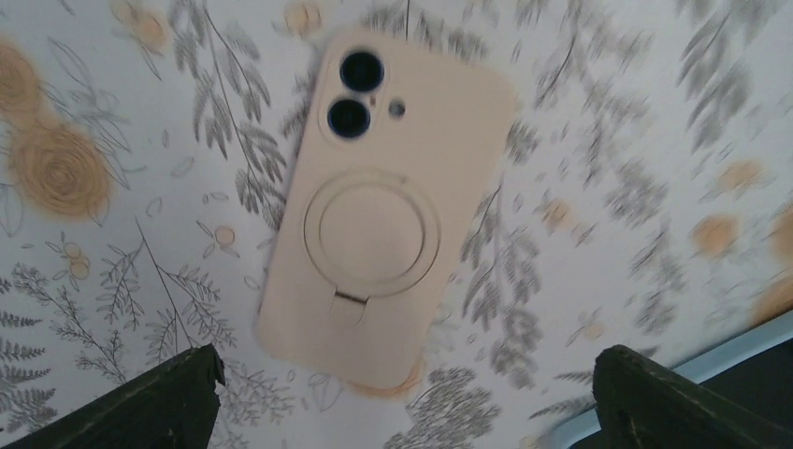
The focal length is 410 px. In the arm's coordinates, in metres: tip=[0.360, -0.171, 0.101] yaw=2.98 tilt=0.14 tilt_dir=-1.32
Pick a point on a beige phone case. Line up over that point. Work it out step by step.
Beige phone case: at (386, 191)
Spot straight below the gripper: (417, 239)
Offset right in the picture ≈ -0.013 m
Offset up in the picture ≈ 0.022 m
Picture right, in the arm's axes = (cos(yaw), sin(yaw)) = (cos(2.98), sin(2.98)) = (-0.987, 0.161)
Picture up, in the arm's axes = (-sin(yaw), cos(yaw)) = (-0.161, -0.987)
Move = offset right * picture right + offset up * picture up = -0.013 * (-0.987, 0.161) + 0.022 * (-0.161, -0.987) = (0.009, -0.024) m
Goal = tip + move = (0.360, -0.171) + (0.009, -0.024) = (0.369, -0.195) m
Distance to move = sqrt(0.009^2 + (-0.024)^2) = 0.026 m
Already lined up (within 0.02 m)? 0.026 >= 0.02, so no
